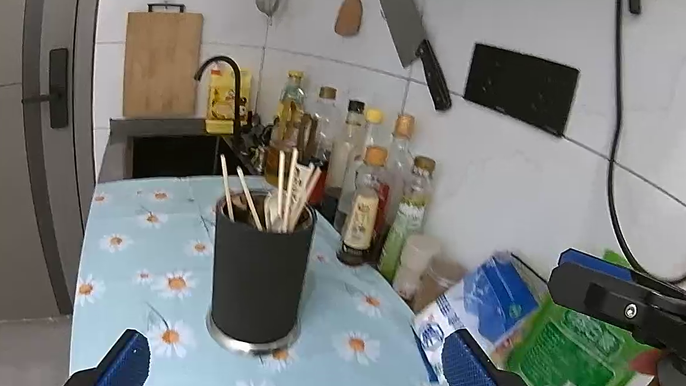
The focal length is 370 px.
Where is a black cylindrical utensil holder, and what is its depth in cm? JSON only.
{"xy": [259, 267], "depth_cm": 36.1}
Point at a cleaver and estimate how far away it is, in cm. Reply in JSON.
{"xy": [400, 13], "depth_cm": 55.0}
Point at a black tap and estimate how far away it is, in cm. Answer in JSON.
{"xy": [219, 58], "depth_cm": 98.9}
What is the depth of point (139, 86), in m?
1.080
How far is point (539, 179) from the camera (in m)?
0.383
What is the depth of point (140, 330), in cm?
41.2
